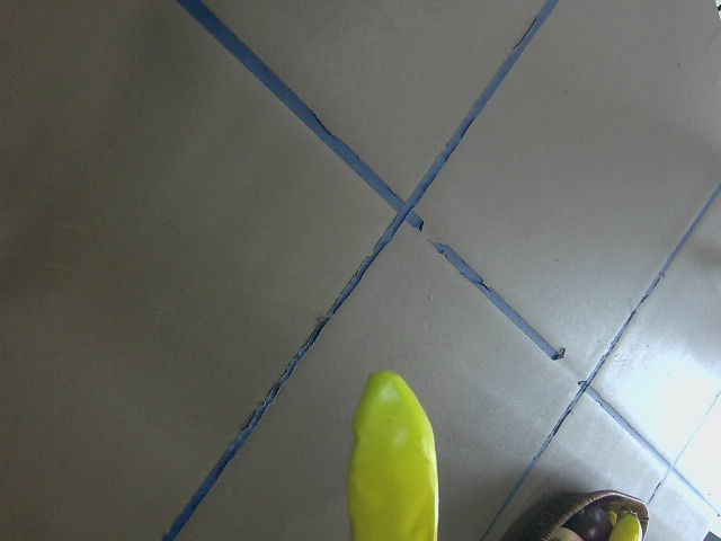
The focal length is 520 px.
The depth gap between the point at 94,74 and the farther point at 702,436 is 65.2 centimetres.
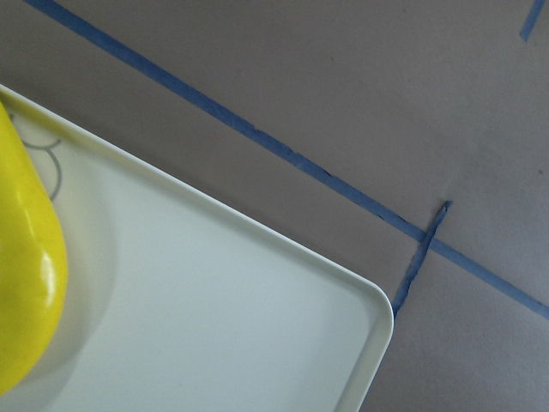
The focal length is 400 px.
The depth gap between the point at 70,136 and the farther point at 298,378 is 4.4 centimetres.
